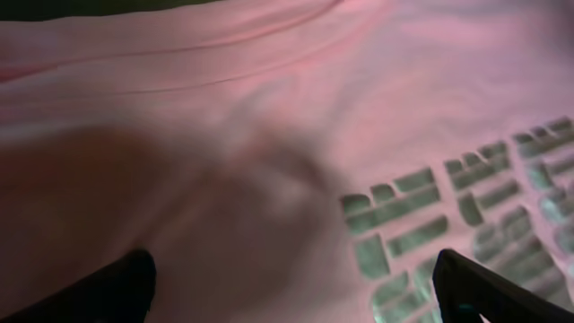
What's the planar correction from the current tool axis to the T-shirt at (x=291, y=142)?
0.2 cm right, 2.2 cm up

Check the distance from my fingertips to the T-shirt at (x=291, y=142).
Approximately 5.6 cm

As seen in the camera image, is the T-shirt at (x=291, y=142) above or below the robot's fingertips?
Above

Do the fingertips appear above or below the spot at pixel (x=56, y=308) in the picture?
Above

